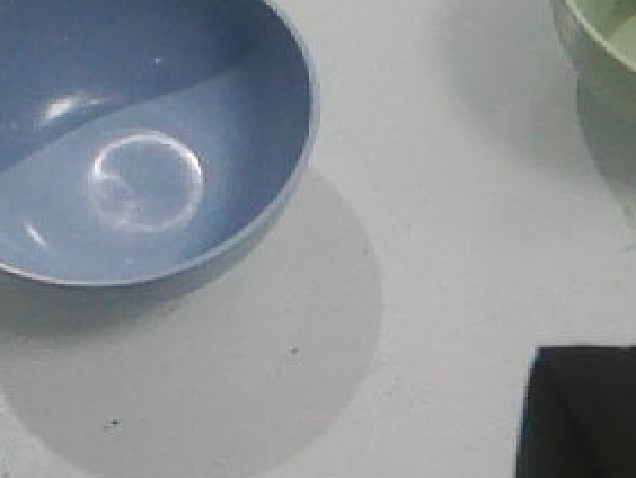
Tell me the distance from the viewpoint to the point at (80, 404). Give it in centimetres.
35.8 cm

Work out how far the blue bowl at (111, 120) is from the camera's viewpoint. Give it in centimetres.
40.6 cm

Looking at this photo, what's the depth of the point at (389, 231) (centimetres)?
39.5 cm

How far is the point at (240, 3) from me, looking through this camera (centimetres)?
38.0 cm

How much distance separates the camera from the point at (235, 357) (centimetres)?
36.9 cm

